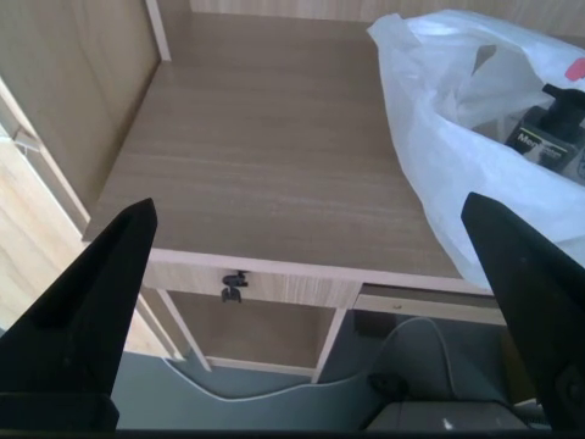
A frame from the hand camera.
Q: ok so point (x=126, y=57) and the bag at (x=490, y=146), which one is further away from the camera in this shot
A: point (x=126, y=57)
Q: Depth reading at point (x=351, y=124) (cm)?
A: 55.5 centimetres
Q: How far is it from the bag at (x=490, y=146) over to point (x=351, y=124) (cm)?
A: 25.9 centimetres
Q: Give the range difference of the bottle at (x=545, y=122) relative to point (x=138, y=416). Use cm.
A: -54.0 centimetres
